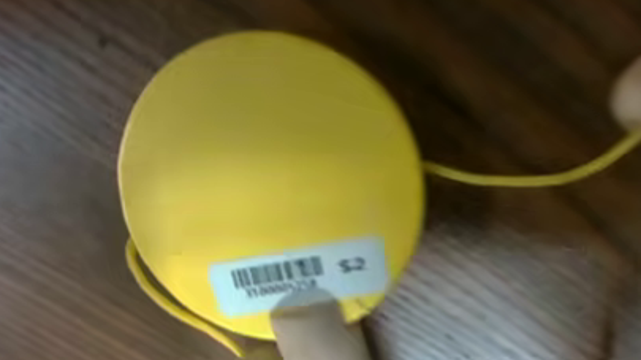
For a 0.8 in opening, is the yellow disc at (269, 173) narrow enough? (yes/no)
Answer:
no
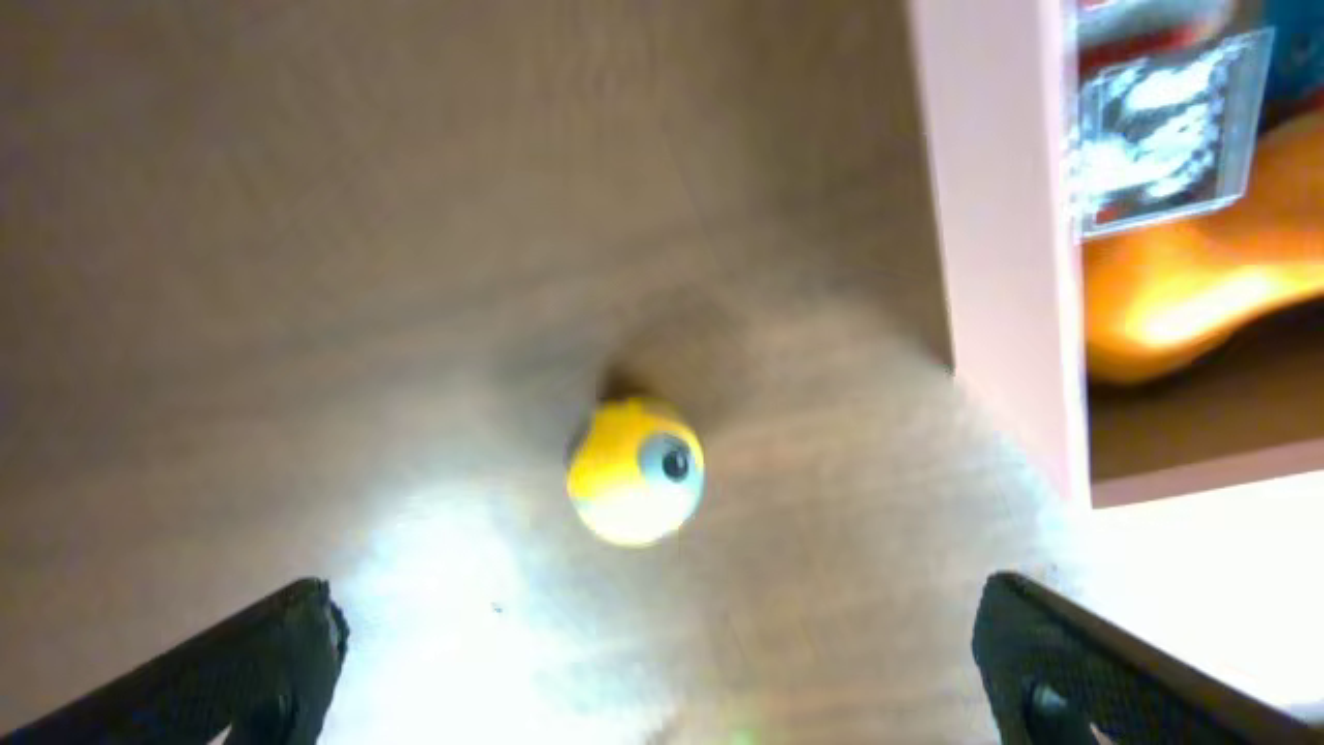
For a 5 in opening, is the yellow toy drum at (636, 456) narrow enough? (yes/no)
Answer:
yes
